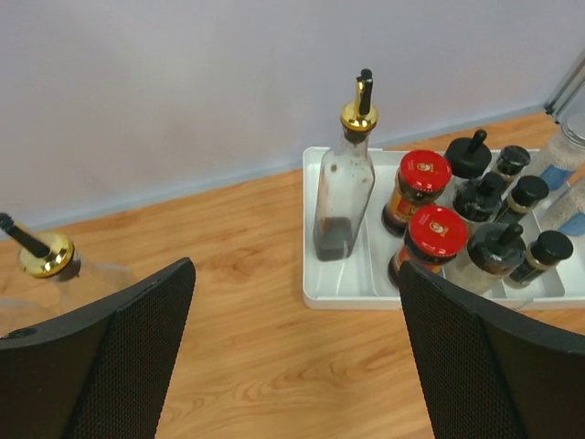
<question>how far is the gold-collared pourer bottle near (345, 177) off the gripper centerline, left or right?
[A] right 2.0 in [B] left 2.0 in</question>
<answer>A</answer>
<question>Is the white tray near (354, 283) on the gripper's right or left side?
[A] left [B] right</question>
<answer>B</answer>
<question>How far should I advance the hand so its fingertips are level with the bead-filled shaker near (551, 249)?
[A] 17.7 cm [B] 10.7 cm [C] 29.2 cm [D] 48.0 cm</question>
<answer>A</answer>
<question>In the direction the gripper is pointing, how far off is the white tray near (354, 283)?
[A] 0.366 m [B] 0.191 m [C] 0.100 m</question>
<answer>B</answer>
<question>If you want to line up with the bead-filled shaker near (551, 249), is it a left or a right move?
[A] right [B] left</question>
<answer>A</answer>
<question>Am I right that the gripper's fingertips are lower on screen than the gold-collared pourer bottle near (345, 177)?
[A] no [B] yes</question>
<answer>B</answer>
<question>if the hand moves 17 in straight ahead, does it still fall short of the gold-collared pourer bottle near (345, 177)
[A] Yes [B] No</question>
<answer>B</answer>
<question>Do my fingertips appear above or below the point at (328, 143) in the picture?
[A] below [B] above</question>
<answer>A</answer>
